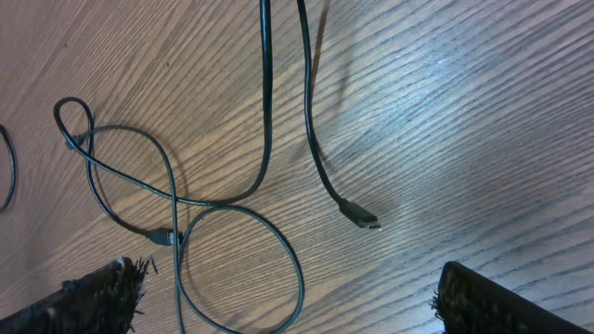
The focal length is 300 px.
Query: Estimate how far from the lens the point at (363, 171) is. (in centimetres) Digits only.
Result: 21.9
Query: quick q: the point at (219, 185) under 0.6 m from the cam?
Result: Yes
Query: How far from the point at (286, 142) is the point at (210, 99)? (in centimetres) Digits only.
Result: 8.7
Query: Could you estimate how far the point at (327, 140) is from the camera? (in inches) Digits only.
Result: 9.0
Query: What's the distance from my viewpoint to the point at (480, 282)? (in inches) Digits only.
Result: 3.0
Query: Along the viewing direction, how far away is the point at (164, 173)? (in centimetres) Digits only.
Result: 30.9
